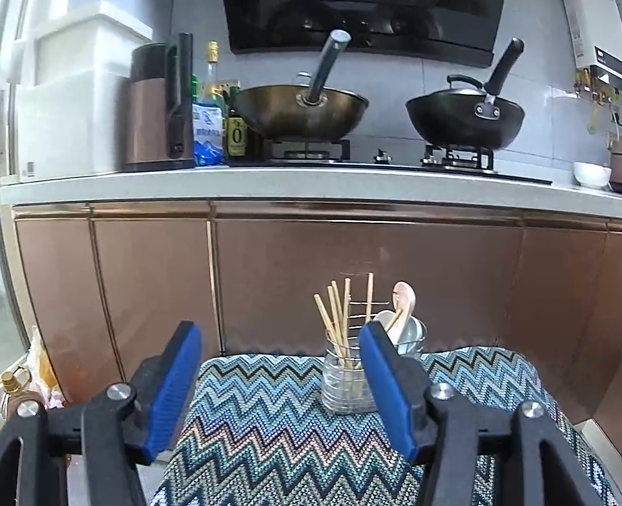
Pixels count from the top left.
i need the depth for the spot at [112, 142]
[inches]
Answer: I'd estimate 21.0 inches.
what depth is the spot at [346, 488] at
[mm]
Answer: The spot at [346, 488] sits about 322 millimeters away.
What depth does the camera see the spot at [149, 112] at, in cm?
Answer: It's roughly 51.6 centimeters from the lens.
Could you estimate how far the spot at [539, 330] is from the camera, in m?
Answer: The camera is 0.597 meters from the spot at [539, 330].
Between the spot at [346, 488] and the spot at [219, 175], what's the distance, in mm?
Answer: It's about 483 millimeters.
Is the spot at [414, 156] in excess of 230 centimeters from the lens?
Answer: no
